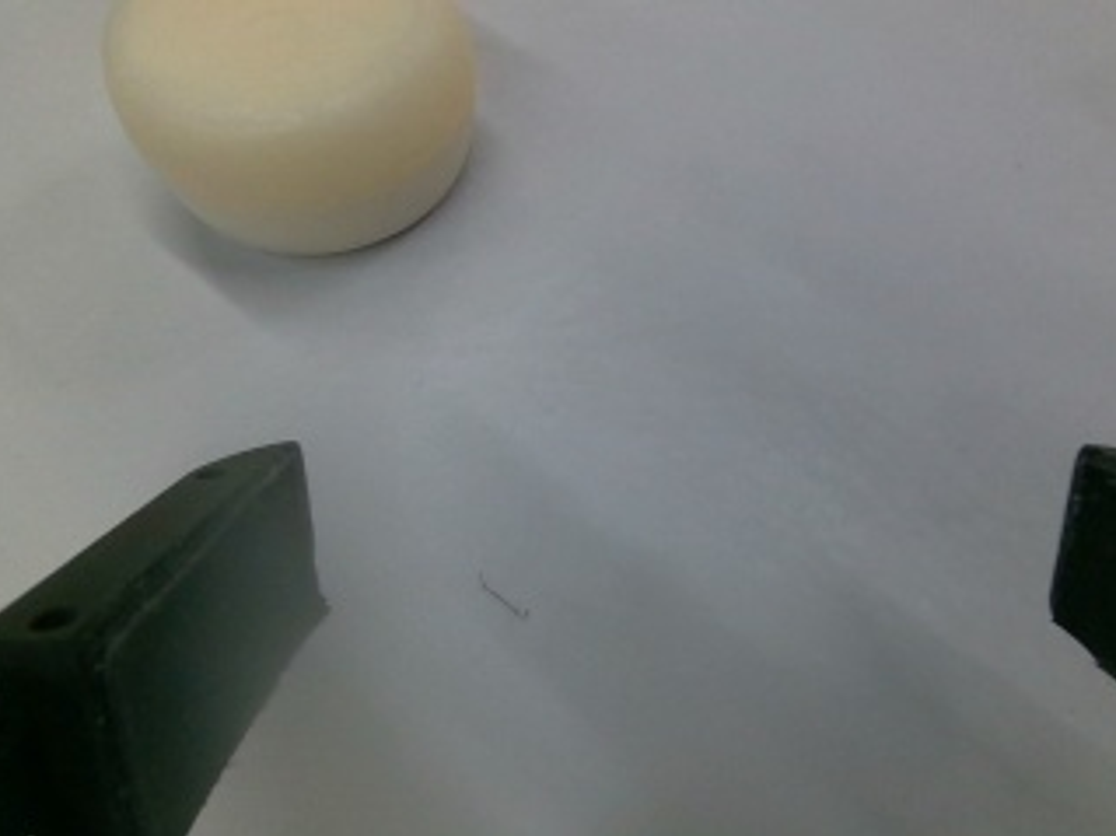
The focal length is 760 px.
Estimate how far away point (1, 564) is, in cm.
13.1
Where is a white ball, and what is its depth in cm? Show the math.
Position in the image: (295, 99)
Opposite edges: (127, 127), (470, 127)
Apparent size = 470 − 127 = 343 px
Actual size ≈ 6.0 cm
Depth = focal length × actual size ÷ apparent size = 760 × 6.0 ÷ 343 = 13.3 cm
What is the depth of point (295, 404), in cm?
14.3
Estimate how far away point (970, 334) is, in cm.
15.0
